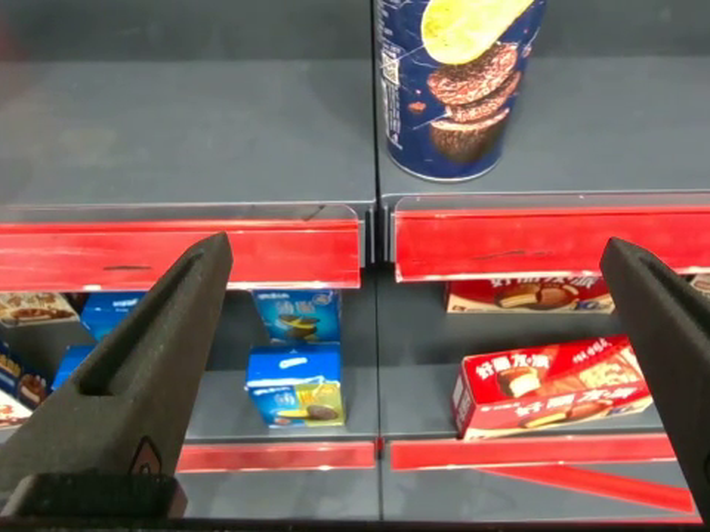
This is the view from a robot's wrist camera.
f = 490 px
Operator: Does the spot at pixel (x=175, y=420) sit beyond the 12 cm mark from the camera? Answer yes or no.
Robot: No.
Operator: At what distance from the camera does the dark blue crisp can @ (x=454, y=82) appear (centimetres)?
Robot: Estimated at 21.2 cm.
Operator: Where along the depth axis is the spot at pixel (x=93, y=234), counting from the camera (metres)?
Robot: The depth is 0.261 m.
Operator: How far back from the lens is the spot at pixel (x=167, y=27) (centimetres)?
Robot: Looks like 37.0 cm.
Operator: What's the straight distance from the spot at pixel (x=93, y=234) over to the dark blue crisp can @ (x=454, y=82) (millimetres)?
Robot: approx 198 mm
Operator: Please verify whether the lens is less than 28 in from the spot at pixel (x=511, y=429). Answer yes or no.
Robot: Yes.
